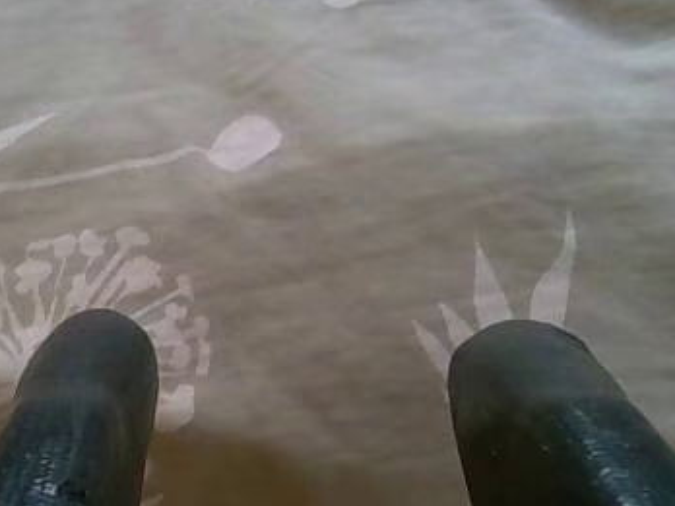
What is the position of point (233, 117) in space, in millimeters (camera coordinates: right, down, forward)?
(-32, -41, 242)

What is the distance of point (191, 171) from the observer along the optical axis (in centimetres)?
23.3

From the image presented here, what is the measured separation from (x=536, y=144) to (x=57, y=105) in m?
0.14

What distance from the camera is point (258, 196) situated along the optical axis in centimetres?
22.9

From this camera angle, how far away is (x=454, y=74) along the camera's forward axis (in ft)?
0.82

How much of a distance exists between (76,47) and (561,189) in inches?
6.18

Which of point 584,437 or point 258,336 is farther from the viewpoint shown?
point 258,336

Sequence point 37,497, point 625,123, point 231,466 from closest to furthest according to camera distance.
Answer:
point 37,497
point 231,466
point 625,123

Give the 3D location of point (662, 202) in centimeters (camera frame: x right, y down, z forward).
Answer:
(8.7, -1.3, 22.9)

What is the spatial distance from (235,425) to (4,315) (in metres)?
0.07

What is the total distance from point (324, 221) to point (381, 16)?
77 millimetres

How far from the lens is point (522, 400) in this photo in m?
0.08

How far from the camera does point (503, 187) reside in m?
0.23

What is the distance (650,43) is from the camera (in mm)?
255

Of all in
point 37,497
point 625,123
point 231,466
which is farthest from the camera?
point 625,123

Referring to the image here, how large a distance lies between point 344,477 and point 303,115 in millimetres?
107

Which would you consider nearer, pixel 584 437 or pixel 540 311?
pixel 584 437

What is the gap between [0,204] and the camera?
22.8 centimetres

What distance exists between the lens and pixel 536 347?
0.09m

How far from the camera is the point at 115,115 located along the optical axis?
243 millimetres

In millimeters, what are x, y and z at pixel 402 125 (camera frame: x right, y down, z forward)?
(18, -37, 240)

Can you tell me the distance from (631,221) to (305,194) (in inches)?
3.52

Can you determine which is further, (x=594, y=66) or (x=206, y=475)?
(x=594, y=66)
